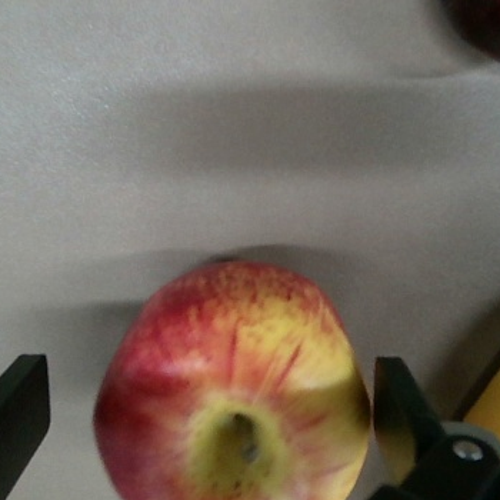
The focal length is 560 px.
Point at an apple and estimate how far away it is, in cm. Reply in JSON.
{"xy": [233, 399], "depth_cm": 13.1}
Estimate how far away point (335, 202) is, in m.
0.191
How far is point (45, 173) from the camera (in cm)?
18.9
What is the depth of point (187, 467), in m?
0.133
